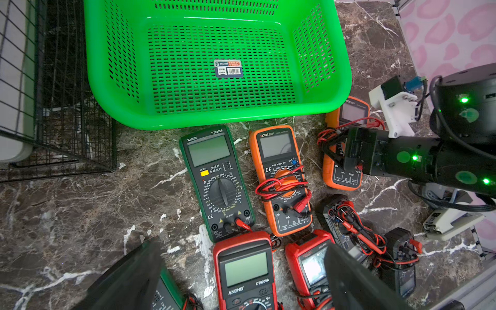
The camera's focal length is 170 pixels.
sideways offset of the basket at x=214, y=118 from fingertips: left: 4 cm
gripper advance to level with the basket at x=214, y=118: 16 cm
